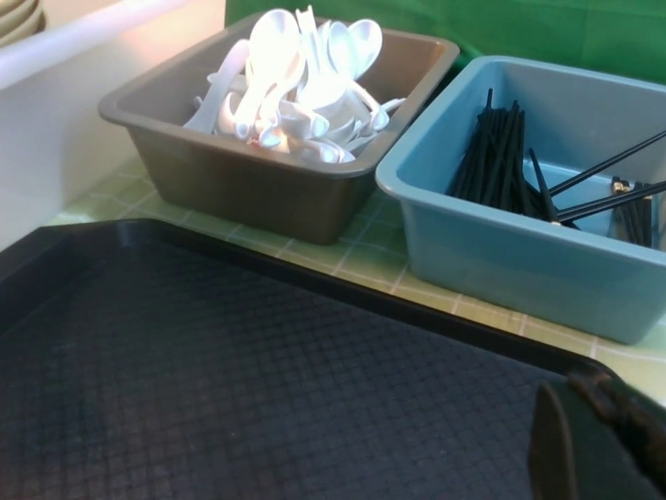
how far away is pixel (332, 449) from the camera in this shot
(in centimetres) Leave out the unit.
34.8
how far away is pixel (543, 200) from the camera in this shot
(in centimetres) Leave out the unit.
48.2
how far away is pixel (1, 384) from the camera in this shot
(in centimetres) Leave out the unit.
38.4
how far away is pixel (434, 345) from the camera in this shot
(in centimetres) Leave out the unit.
41.4
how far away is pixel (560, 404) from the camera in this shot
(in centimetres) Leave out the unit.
9.0
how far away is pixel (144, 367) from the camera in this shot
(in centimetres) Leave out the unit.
39.5
